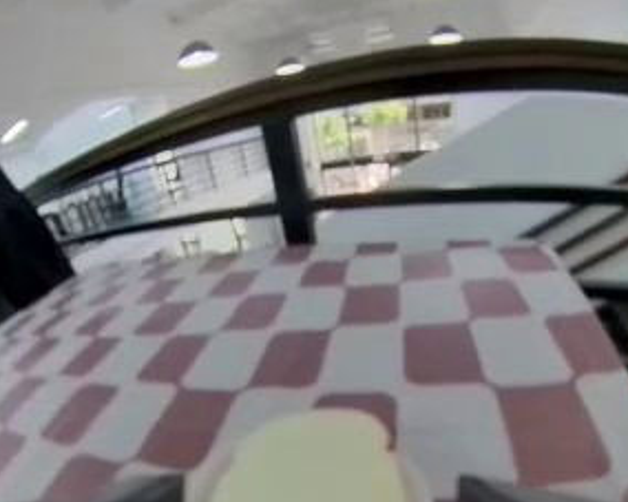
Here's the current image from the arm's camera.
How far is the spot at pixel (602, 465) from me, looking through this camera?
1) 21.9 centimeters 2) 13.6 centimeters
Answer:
2) 13.6 centimeters
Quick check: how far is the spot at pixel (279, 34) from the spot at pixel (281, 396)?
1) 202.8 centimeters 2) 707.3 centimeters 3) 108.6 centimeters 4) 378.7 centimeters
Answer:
2) 707.3 centimeters
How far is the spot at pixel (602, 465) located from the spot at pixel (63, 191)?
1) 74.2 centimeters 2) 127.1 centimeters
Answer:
2) 127.1 centimeters
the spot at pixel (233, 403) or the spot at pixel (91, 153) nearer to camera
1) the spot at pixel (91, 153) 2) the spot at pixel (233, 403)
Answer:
2) the spot at pixel (233, 403)
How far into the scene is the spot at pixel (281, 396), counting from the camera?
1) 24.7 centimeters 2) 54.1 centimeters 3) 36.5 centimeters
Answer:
1) 24.7 centimeters
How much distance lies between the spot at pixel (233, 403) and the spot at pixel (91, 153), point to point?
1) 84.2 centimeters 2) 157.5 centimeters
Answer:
1) 84.2 centimeters
